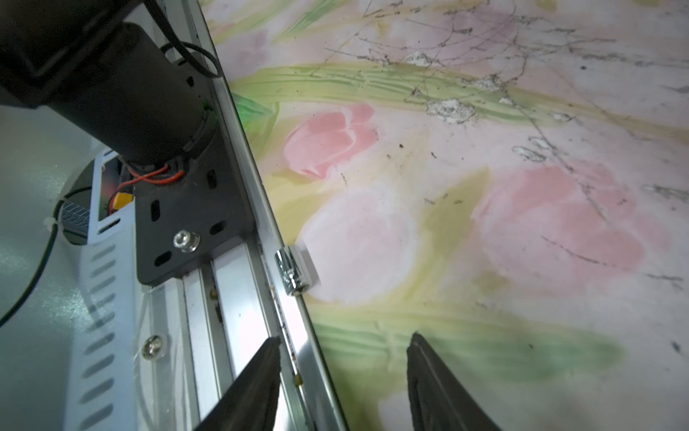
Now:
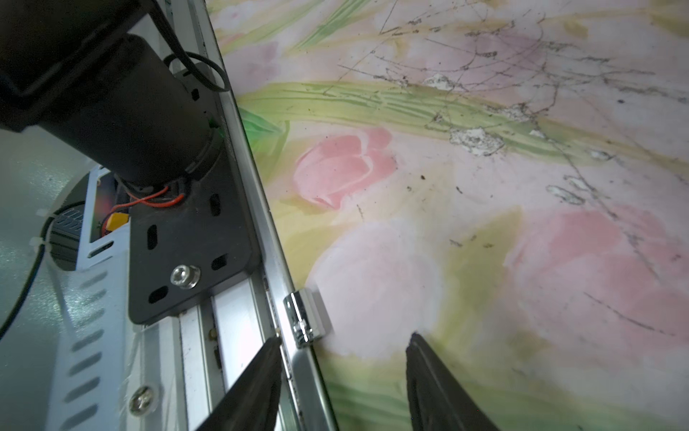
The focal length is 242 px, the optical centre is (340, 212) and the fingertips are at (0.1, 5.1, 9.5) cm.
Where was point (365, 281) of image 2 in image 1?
[349, 239]
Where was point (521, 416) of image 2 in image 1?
[482, 340]
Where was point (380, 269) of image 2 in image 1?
[362, 228]
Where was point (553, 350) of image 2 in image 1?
[512, 285]
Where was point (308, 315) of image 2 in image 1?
[297, 267]
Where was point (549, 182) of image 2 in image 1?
[515, 143]
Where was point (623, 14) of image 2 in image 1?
out of view
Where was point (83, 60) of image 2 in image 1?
[86, 45]
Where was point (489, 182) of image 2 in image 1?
[461, 147]
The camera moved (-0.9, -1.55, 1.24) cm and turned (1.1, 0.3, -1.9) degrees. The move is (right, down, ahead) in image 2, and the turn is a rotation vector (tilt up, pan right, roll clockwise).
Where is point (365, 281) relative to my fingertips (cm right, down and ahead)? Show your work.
Same point in image 1: (349, 239)
Lens distortion: small
With the camera's turn undone = (349, 239) rotated by (-1.1, -0.3, 1.9) degrees = (347, 244)
Parallax in y = 244 − 281 = -37 px
Pixels from centre = 244 − 212 = 32 px
Depth = (focal length × move down − pixels from centre × move ahead) / parallax = (242 × (-1.55) − 32 × 1.24) / (-37) = (-375.1 − 39.68) / (-37) = -414.78 / (-37) = 11.2 cm
Right of the camera ≈ 1.2 cm
Down from the camera ≈ 3.0 cm
From the fingertips = (right, down, depth) − fingertips = (1.2, 3.0, 11.2) − (0.1, 5.1, 9.5) = (1.1, -2.1, 1.7) cm
Between the fingers? no
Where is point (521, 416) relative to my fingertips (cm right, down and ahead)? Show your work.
Same point in image 1: (482, 340)
Lens distortion: small
With the camera's turn undone = (482, 340) rotated by (-1.1, -0.3, 1.9) degrees = (477, 350)
Parallax in y = 350 − 416 = -66 px
Pixels from centre = 350 − 212 = 138 px
Depth = (focal length × move down − pixels from centre × move ahead) / parallax = (242 × (-1.55) − 138 × 1.24) / (-66) = (-375.1 − 171.12) / (-66) = -546.22 / (-66) = 8.3 cm
Right of the camera ≈ 6.2 cm
Down from the camera ≈ 6.5 cm
From the fingertips = (right, down, depth) − fingertips = (6.2, 6.5, 8.3) − (0.1, 5.1, 9.5) = (6.1, 1.4, -1.2) cm
Between the fingers? no
